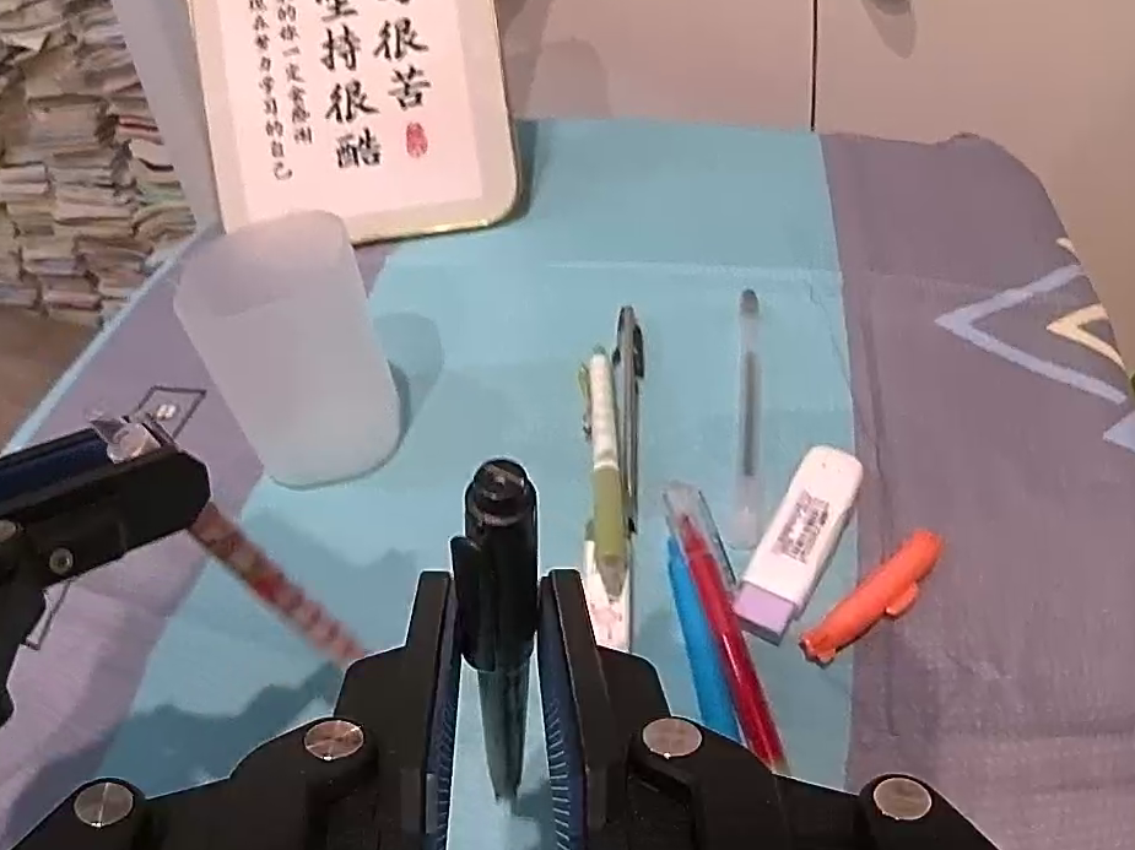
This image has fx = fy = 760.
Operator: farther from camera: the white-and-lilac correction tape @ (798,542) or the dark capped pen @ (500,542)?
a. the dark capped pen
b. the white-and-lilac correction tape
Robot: b
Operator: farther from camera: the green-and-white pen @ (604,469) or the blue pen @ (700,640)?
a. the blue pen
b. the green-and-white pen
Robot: b
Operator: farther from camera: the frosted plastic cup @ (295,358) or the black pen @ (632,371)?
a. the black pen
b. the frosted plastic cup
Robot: a
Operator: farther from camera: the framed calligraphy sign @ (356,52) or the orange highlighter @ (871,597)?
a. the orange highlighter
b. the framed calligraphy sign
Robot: b
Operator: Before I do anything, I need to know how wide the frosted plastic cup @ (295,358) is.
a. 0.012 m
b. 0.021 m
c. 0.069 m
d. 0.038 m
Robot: c
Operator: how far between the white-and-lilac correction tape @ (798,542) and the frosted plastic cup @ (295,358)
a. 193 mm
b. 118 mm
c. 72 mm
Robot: a
